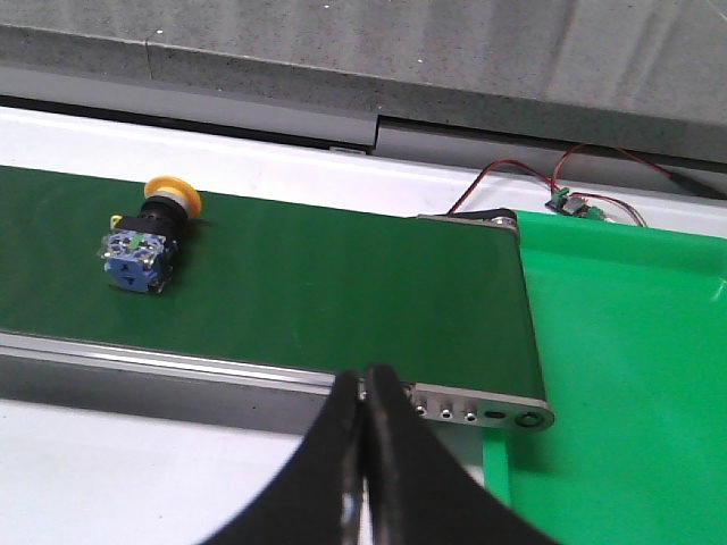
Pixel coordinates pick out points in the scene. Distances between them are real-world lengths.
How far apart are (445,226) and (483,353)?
0.372 ft

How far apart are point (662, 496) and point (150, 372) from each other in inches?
12.26

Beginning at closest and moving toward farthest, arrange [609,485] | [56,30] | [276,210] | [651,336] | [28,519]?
[28,519] → [609,485] → [276,210] → [651,336] → [56,30]

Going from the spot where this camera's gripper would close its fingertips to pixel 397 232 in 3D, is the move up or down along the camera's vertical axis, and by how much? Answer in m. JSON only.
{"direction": "up", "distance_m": 0.051}

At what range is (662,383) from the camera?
40.3 centimetres

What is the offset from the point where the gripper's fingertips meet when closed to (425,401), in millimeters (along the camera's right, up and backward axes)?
(33, -47, -193)

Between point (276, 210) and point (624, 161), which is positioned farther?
point (624, 161)

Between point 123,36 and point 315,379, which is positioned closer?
point 315,379

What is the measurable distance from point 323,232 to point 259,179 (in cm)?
17.0

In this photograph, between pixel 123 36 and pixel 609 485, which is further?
pixel 123 36

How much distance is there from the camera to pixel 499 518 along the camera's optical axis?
64mm

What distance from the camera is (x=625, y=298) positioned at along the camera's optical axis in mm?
465

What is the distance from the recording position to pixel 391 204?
529mm

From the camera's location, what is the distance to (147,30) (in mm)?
543

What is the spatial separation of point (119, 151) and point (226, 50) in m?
0.143

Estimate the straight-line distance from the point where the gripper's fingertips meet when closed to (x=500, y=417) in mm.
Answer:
216

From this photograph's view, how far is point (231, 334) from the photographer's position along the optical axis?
32.3 cm

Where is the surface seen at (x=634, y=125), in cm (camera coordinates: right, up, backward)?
(25.5, 12.4, -52.4)

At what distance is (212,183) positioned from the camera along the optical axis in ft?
1.723

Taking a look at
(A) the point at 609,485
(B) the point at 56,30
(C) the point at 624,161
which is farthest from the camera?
(C) the point at 624,161

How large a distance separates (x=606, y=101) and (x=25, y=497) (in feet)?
1.786

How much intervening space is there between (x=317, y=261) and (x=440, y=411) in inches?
4.95

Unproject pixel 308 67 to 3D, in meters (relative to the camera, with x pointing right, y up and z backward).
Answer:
(-0.048, 0.178, -0.520)

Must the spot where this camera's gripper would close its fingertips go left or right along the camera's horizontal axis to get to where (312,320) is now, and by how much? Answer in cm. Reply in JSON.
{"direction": "left", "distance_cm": 3.1}

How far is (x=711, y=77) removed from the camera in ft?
1.945

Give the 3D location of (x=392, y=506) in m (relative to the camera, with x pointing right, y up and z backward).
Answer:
(0.004, -0.030, -0.068)

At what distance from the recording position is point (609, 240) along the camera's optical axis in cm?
48.4
